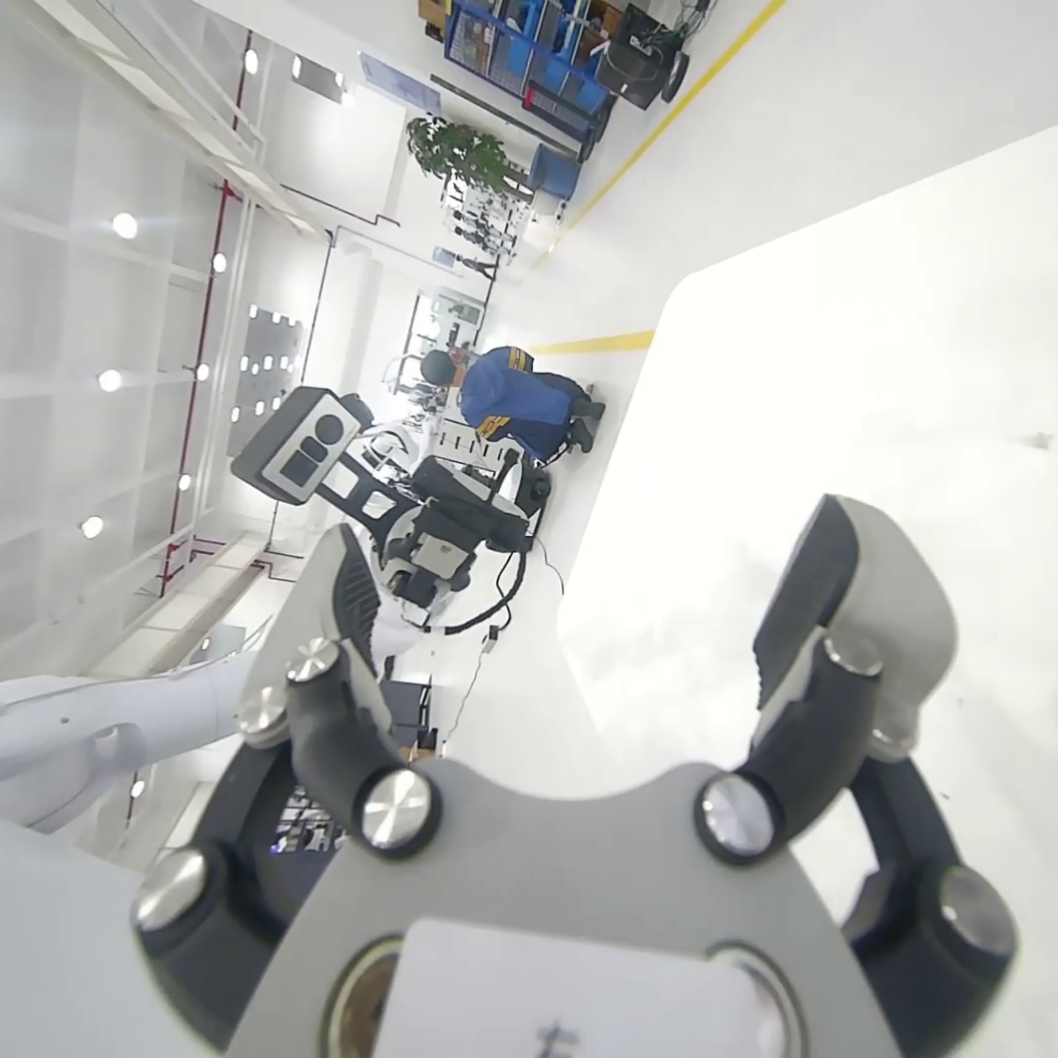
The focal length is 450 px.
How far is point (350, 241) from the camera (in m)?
6.450
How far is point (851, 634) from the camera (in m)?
0.074
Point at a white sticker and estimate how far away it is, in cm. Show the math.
Pixel: (473, 990)
Endpoints: (392, 988), (752, 988)
Size in pixels = 752 - 392 = 360 px
Real size ≈ 3.6 cm
Depth = focal length × real size / size in pixels = 450 × 3.6 / 360 = 4.5 cm
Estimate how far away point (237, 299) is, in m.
6.384
